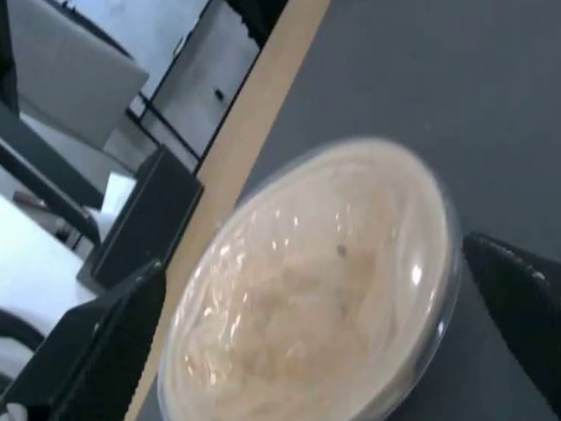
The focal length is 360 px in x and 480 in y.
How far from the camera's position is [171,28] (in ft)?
8.53

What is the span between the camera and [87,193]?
2.398 feet

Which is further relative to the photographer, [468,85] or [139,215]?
[139,215]

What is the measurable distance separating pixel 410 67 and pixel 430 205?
0.22 m

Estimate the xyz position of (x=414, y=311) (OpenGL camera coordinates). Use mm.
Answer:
(50, -28, -132)

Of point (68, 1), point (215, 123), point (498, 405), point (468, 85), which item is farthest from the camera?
point (215, 123)

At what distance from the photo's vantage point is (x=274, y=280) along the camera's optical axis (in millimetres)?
243

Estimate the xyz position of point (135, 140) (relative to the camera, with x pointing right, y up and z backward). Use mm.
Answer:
(-1095, 394, -2732)

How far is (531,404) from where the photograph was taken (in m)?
0.14

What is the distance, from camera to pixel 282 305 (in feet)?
0.78

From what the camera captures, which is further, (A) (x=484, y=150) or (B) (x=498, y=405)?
(A) (x=484, y=150)

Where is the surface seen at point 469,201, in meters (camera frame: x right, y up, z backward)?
(0.113, 0.004, -0.212)

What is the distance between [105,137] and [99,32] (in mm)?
395

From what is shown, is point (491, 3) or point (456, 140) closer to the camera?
point (456, 140)

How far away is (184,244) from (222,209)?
9.8 centimetres

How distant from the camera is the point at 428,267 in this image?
0.441ft

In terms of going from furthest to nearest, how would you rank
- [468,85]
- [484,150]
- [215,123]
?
[215,123]
[468,85]
[484,150]

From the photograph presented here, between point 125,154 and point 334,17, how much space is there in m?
2.47

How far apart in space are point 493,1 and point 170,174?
0.48 meters

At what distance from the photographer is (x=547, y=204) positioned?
178 mm

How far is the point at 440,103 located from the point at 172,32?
2.66m

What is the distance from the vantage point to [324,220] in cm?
22.0

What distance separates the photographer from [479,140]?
0.23 metres
